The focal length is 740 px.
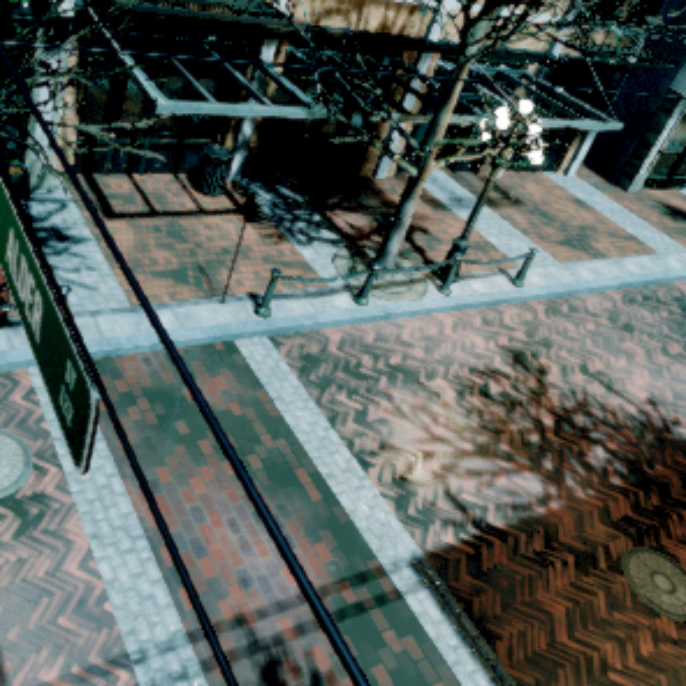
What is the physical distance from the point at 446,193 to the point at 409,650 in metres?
12.1

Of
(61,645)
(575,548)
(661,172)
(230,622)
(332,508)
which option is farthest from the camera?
(661,172)

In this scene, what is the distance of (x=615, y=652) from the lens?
936 cm

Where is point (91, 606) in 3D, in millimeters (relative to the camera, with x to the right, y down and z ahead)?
(-2546, 2589, 7439)

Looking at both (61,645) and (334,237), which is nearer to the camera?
(61,645)

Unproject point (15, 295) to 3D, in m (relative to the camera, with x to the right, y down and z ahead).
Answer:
(-1.69, -0.25, 3.60)

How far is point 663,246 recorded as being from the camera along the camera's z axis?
19651mm

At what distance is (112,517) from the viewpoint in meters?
8.26

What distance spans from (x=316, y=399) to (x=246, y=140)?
646cm

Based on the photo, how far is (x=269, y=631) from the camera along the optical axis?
795 cm

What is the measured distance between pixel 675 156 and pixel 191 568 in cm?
2008

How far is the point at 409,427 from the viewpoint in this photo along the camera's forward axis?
11.2m

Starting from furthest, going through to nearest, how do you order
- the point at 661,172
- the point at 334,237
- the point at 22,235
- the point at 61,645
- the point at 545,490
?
the point at 661,172
the point at 334,237
the point at 545,490
the point at 61,645
the point at 22,235

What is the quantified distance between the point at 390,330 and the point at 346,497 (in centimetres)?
402

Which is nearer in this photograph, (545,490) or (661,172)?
(545,490)

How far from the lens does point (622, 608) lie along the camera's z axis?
993cm

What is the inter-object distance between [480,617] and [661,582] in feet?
9.38

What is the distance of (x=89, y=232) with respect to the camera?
39.7ft

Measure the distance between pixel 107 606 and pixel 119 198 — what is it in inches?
319

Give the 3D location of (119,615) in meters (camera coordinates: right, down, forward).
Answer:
(-2.27, 2.67, 7.47)

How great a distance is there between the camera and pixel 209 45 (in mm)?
13011

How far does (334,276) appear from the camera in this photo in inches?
485

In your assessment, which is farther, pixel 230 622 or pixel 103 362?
pixel 103 362
